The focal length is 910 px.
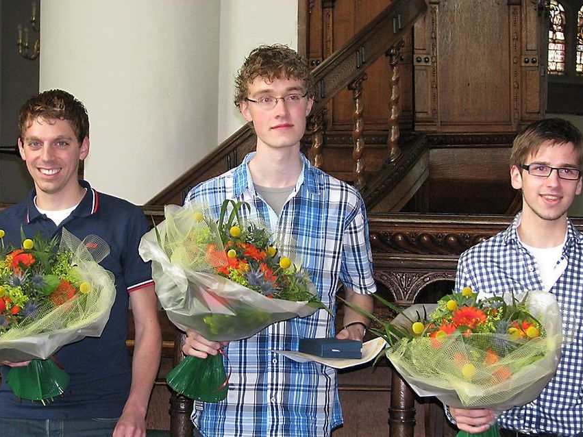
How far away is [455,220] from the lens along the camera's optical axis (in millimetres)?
2904

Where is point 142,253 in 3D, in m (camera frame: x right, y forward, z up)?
(-0.36, 2.18, -0.08)

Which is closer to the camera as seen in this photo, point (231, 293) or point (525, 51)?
point (231, 293)

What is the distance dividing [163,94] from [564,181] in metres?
3.27

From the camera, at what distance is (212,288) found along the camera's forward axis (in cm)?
203

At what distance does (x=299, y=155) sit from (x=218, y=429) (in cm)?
75

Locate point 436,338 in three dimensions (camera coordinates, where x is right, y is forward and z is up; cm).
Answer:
(31, 191, -25)

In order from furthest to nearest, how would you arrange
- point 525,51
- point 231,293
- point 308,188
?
point 525,51, point 308,188, point 231,293

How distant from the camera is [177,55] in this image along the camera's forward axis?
5.24m

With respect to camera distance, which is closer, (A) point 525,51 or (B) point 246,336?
(B) point 246,336

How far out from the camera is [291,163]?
2.42 meters

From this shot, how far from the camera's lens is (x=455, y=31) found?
691 cm

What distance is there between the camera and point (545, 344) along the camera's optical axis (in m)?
1.93

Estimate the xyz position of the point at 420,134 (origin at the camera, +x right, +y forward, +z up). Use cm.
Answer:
(95, 670, 62)

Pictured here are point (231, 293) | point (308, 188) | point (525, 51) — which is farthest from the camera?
point (525, 51)

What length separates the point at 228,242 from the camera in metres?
2.10

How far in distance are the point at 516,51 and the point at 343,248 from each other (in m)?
4.88

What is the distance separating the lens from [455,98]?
22.6 feet

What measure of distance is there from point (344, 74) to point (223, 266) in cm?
312

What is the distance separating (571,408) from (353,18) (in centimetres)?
525

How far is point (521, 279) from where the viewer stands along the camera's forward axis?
2328 mm

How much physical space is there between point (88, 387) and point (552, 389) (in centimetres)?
118
